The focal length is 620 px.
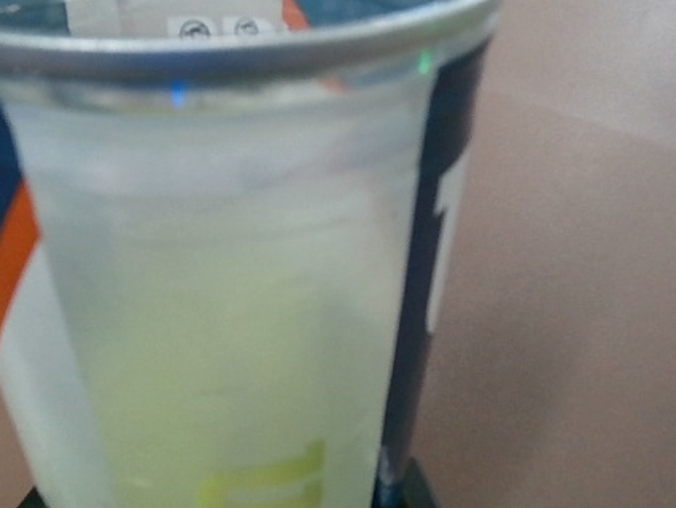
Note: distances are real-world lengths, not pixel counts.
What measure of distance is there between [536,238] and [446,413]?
0.126m

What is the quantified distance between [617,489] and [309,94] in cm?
23.4

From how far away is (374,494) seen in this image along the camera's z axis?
11.2 centimetres

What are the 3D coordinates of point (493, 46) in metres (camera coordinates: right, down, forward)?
(0.120, -0.161, 0.498)

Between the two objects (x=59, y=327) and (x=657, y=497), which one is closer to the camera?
(x=59, y=327)

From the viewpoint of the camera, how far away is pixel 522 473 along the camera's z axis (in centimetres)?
24.8

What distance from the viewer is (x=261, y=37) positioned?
0.217ft

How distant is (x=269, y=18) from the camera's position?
134 millimetres

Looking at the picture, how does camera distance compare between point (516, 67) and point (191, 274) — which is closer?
point (191, 274)

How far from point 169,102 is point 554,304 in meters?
0.278

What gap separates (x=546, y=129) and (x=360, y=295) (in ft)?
1.207

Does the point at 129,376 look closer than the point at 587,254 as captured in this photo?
Yes

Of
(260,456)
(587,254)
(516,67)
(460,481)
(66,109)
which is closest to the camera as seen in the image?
(66,109)

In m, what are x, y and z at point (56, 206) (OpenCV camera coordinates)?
(-0.034, -0.006, 0.071)

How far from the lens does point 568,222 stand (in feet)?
1.165

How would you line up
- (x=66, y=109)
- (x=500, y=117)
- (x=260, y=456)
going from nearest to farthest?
(x=66, y=109)
(x=260, y=456)
(x=500, y=117)

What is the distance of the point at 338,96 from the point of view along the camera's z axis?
0.236 feet

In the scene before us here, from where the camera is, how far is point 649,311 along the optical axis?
0.312m

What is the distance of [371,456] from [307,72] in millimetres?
67

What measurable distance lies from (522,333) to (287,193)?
246 mm

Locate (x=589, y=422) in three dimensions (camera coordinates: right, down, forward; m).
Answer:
(0.104, 0.070, 0.266)

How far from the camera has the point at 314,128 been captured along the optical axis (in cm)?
7.2

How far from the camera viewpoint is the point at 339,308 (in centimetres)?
8.6
